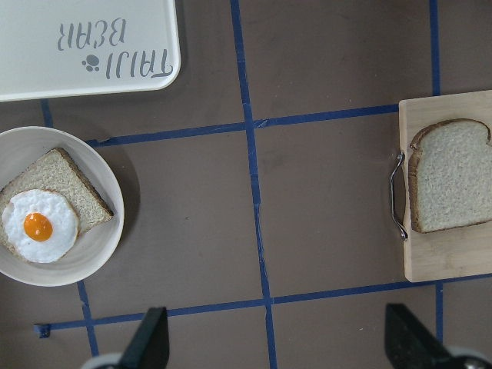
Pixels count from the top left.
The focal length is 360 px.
the bread at (450, 161) lateral displacement relative to the gripper (mm): 233 right
Up or down in image to aim the fingers at the bread at (450, 161): up
